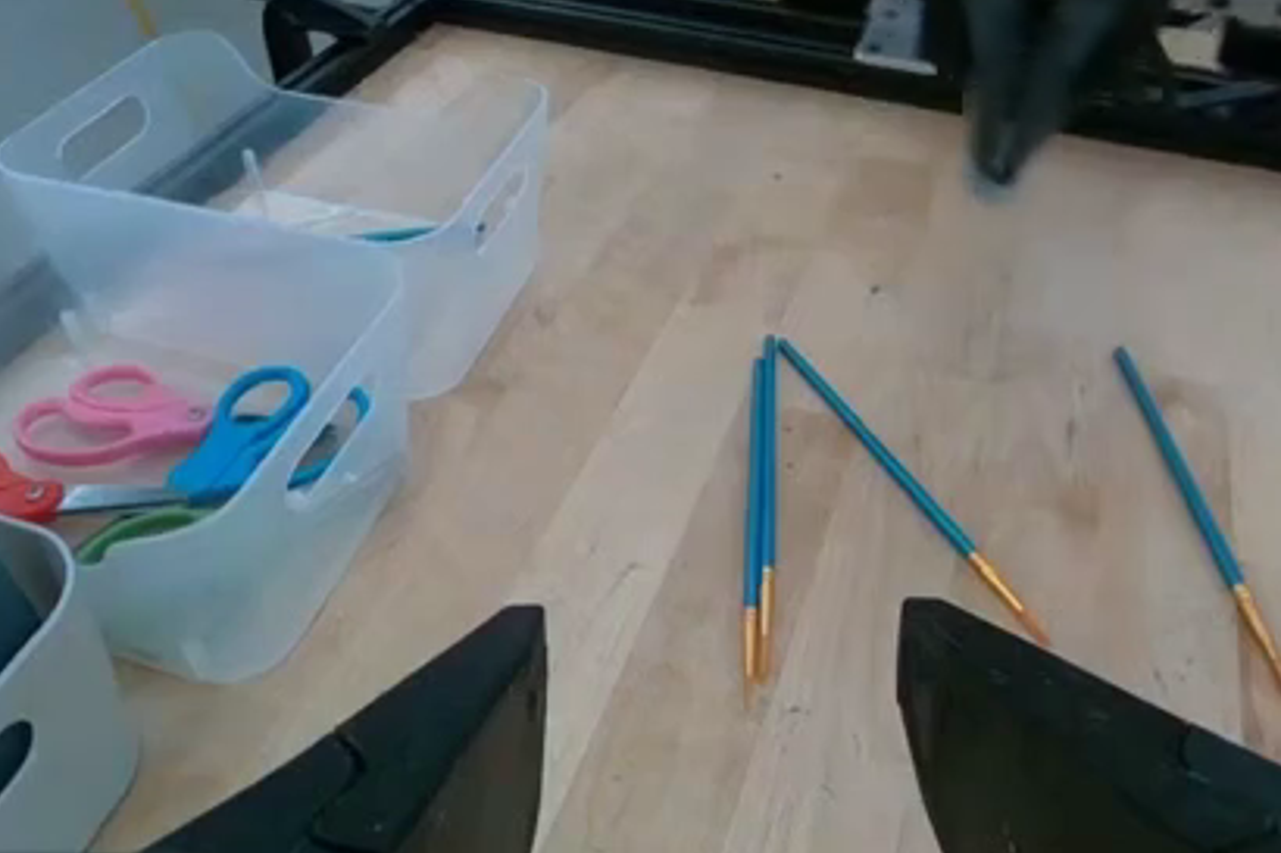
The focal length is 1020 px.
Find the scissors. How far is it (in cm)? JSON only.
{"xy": [151, 417], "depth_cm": 38.9}
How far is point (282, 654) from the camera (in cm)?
32.6
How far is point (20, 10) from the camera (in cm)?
275.3
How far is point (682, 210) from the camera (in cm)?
51.6
